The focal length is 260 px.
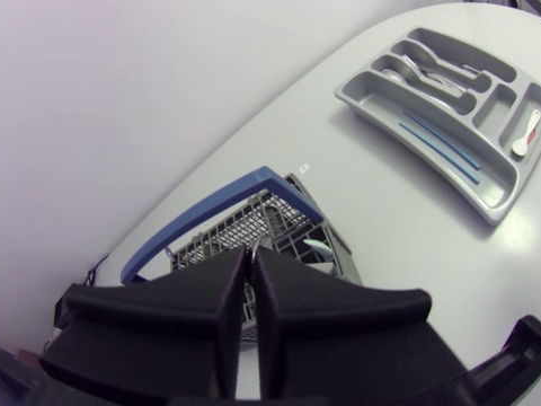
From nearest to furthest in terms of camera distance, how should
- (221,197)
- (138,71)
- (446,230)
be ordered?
(221,197), (446,230), (138,71)

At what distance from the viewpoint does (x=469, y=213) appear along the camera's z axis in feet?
0.868

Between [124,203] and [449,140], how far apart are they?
0.790 metres

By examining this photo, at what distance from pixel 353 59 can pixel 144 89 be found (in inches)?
20.26

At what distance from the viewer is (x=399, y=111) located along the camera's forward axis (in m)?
0.400

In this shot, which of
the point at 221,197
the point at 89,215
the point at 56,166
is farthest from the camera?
the point at 89,215

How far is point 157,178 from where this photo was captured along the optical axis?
25.98 inches

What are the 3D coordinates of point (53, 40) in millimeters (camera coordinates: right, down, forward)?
(-463, -345, 312)

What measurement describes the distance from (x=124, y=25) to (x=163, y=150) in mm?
338

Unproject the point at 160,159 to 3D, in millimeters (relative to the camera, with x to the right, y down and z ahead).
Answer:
(-292, -113, 629)

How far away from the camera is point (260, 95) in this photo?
63.1 centimetres

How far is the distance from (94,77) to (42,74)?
140mm

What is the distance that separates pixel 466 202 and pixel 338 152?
23.8 cm

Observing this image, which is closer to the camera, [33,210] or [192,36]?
[192,36]

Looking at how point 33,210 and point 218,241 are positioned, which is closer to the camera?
point 218,241

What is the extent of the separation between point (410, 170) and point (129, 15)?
0.615 m

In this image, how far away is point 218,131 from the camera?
0.648 metres

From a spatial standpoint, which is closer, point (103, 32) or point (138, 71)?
point (103, 32)

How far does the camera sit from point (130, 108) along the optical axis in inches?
20.03

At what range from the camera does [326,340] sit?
44mm

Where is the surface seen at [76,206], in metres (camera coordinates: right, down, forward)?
(-0.568, 0.023, 0.594)

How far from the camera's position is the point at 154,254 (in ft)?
0.725

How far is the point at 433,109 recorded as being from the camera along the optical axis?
0.320m
